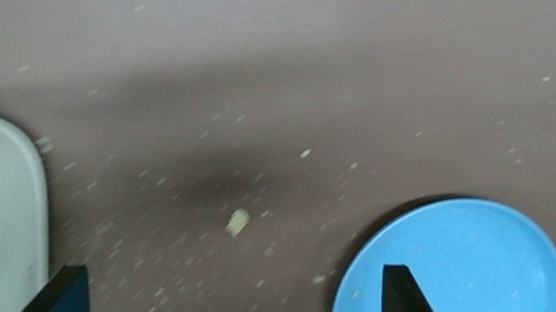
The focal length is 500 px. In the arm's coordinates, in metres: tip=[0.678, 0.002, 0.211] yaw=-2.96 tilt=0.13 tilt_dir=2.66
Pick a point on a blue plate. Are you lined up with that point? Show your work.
Blue plate: pixel (488, 271)
Where the gripper would land: (226, 122)
Error right in the picture ~ 0.214 m
Error up in the picture ~ -0.138 m
Picture right, in the arm's axes = (cos(yaw), sin(yaw)) = (cos(-2.96), sin(-2.96)) = (-0.984, -0.181)
Picture up, in the arm's axes = (-sin(yaw), cos(yaw)) = (0.181, -0.984)
Move = error right * picture right + error up * picture up = 0.214 * (-0.984, -0.181) + (-0.138) * (0.181, -0.984) = (-0.236, 0.097) m
Target = tip + move = (0.678, 0.002) + (-0.236, 0.097) = (0.442, 0.099) m
Distance to move = sqrt((-0.236)**2 + 0.097**2) = 0.255 m
Lined up (within 0.02 m)? 0.255 >= 0.02, so no
